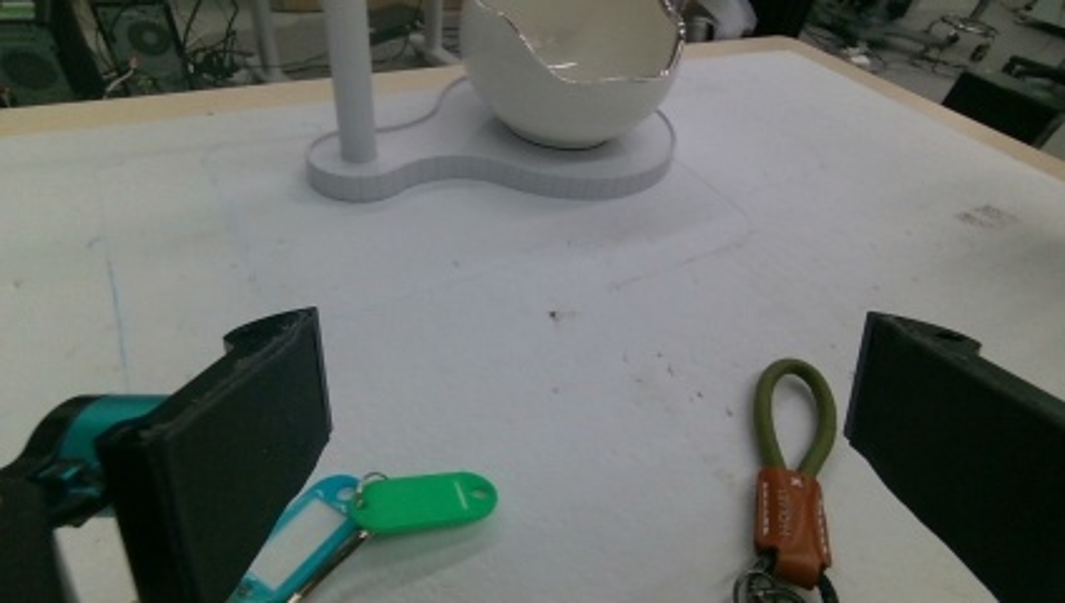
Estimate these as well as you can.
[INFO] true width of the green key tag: 18 mm
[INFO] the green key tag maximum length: 47 mm
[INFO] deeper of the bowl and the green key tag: the bowl
